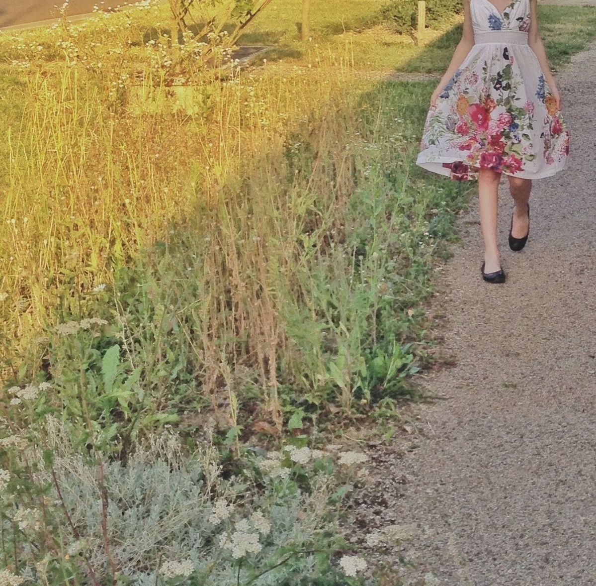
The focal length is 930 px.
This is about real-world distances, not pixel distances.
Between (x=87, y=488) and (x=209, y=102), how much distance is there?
11.6ft

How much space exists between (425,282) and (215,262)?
3.59ft

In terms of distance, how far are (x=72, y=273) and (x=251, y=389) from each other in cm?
125

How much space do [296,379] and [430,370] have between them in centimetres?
59

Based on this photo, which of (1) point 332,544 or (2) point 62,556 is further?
(1) point 332,544

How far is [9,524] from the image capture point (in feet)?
8.79

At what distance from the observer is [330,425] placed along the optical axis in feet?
11.0

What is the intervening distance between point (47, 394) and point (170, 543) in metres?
1.06

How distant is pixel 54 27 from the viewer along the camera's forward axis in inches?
251

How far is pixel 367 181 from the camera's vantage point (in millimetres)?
5961

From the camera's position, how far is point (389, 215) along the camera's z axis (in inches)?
228

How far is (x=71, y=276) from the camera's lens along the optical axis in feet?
14.5

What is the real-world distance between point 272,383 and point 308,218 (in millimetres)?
2211

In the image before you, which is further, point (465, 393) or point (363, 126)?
point (363, 126)

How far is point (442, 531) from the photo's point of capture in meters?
2.76

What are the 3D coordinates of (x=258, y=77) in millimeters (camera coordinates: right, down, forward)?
(-355, -1943, 8406)

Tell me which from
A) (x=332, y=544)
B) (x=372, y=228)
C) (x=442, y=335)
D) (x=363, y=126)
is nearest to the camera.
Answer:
(x=332, y=544)

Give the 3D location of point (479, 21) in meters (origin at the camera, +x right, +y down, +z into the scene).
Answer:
(0.88, -1.31, 4.48)

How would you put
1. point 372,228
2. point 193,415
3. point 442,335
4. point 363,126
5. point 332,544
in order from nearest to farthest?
point 332,544 → point 193,415 → point 442,335 → point 372,228 → point 363,126

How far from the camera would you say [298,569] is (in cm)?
250

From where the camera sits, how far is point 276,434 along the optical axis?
3301mm

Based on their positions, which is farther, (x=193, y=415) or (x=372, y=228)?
(x=372, y=228)

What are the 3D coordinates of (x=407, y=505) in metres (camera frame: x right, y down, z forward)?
(0.34, 0.66, 2.90)
